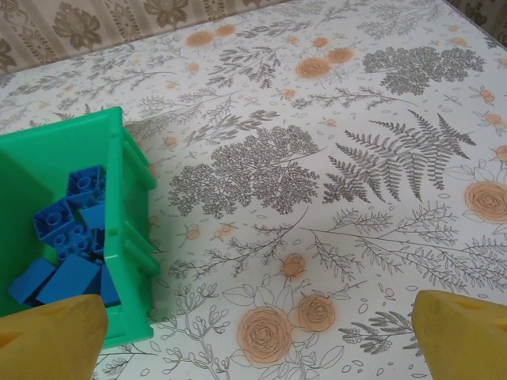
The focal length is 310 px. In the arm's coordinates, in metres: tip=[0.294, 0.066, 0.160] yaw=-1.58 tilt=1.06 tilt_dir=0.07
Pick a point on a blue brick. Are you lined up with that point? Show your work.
Blue brick: at (24, 289)
Where the gripper would land if lowered straight down: (290, 361)
Offset right in the image ≈ -0.191 m
Offset up in the image ≈ 0.049 m
Image right, in the arm's axes = (cos(yaw), sin(yaw)) = (cos(-1.58), sin(-1.58)) = (-0.009, -1.000)
Image up, in the arm's axes = (-sin(yaw), cos(yaw)) = (1.000, -0.009)
Move = offset right × image right + offset up × image up = -0.191 × (-0.009, -1.000) + 0.049 × (1.000, -0.009) = (0.051, 0.191) m
New position = tip + move = (0.294, 0.066) + (0.051, 0.191) = (0.345, 0.257) m
Distance to move = √(0.051² + 0.191²) = 0.198 m
Lined up (within 0.02 m)? 0.198 ≥ 0.02, so no
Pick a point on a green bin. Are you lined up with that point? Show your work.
Green bin: at (40, 157)
Where the gripper would land if lowered straight down: (290, 361)
Offset right in the image ≈ -0.207 m
Offset up in the image ≈ 0.161 m
Image right, in the arm's axes = (cos(yaw), sin(yaw)) = (cos(-1.58), sin(-1.58)) = (-0.009, -1.000)
Image up, in the arm's axes = (-sin(yaw), cos(yaw)) = (1.000, -0.009)
Move = offset right × image right + offset up × image up = -0.207 × (-0.009, -1.000) + 0.161 × (1.000, -0.009) = (0.163, 0.206) m
New position = tip + move = (0.294, 0.066) + (0.163, 0.206) = (0.457, 0.272) m
Distance to move = √(0.163² + 0.206²) = 0.263 m
Lined up (within 0.02 m)? 0.263 ≥ 0.02, so no
